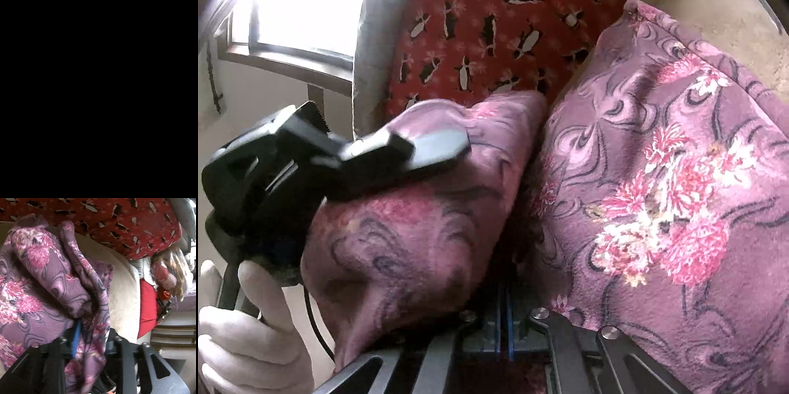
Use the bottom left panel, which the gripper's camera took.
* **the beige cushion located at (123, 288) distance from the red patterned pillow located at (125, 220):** 21.2 cm.
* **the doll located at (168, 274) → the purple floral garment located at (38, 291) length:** 70.9 cm.
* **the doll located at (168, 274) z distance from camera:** 49.3 cm.
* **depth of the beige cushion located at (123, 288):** 29.7 cm.
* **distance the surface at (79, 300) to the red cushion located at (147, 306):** 49.4 cm.
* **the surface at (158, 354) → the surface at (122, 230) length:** 29.1 cm.
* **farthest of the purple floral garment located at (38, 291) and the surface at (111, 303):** The surface at (111, 303).
